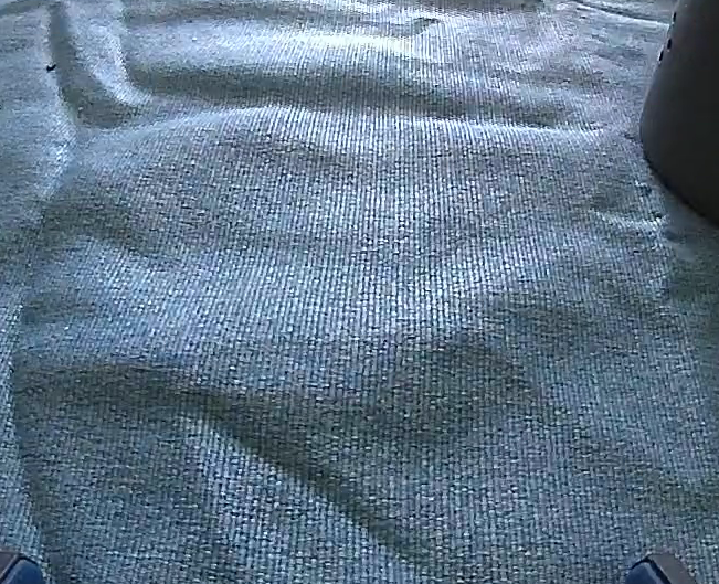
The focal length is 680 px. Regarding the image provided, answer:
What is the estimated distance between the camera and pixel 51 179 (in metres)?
0.18

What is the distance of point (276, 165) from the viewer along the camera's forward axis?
0.18m

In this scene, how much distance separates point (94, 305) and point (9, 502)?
1.99 inches

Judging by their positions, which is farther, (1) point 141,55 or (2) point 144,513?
(1) point 141,55

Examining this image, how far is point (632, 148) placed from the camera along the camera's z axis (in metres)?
0.19

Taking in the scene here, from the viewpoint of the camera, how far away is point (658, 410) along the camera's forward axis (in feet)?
0.44

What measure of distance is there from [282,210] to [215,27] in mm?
110

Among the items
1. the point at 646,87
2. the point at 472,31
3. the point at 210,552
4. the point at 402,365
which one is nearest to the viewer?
the point at 210,552

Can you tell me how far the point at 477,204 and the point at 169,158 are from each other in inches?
3.36

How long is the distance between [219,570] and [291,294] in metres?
0.06

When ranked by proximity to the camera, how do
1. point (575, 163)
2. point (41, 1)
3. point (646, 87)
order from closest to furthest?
point (575, 163)
point (646, 87)
point (41, 1)

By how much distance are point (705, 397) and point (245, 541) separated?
0.335ft

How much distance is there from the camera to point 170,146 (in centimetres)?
18.8

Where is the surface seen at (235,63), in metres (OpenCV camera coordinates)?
(-0.041, -0.078, 0.220)

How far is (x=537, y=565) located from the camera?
11.1cm

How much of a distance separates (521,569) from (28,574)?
0.09 meters

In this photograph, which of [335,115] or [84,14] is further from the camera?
[84,14]

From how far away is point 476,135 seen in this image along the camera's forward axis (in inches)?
7.63

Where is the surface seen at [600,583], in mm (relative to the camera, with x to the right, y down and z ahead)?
(44, 51, 109)

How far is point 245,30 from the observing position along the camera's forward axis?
23.7 centimetres

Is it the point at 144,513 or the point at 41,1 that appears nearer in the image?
the point at 144,513

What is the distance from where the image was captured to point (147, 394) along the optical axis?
13.2cm

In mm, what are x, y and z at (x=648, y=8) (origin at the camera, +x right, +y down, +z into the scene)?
(131, -132, 272)
